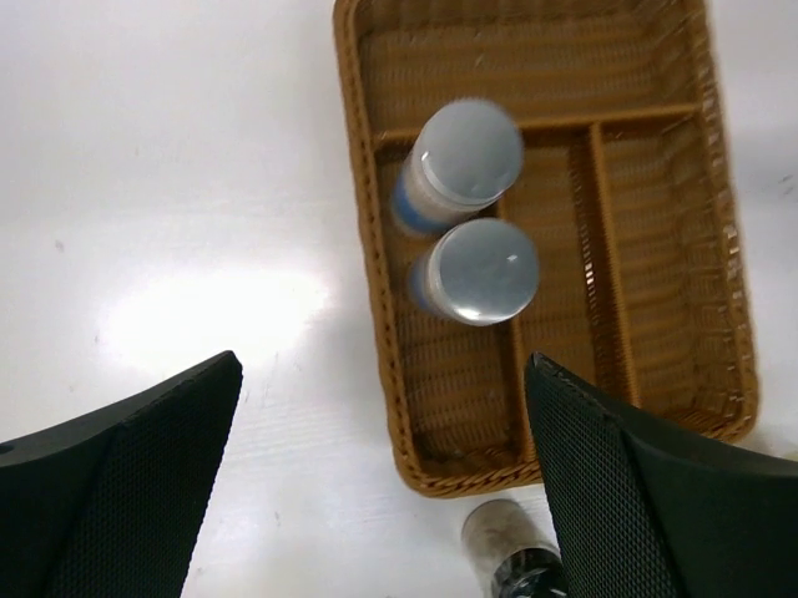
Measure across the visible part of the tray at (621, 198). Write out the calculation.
Physical size ≈ 29.5 cm
Edges: (364, 252), (733, 203)
Size in the image = √((733 - 364)² + (252 - 203)²) = 372 px
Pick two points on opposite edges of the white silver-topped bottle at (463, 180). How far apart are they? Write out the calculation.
Physical size ≈ 5.3 cm
Edges: (419, 137), (488, 205)
Size in the image = √((488 - 419)² + (205 - 137)²) = 97 px
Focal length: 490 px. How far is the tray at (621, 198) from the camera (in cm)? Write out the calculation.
Distance = focal length · physical size / size in the image = 490 · 29.5 / 372 = 38.9 cm
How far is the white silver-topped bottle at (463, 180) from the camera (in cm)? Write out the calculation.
Distance = focal length · physical size / size in the image = 490 · 5.3 / 97 = 26.8 cm
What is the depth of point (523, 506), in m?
0.430
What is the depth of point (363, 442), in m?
0.415
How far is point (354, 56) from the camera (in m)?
0.358
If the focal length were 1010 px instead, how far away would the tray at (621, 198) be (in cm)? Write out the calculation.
Distance = focal length · physical size / size in the image = 1010 · 29.5 / 372 = 80.1 cm
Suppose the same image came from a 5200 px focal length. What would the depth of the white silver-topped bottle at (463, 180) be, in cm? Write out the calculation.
Distance = focal length · physical size / size in the image = 5200 · 5.3 / 97 = 284.1 cm
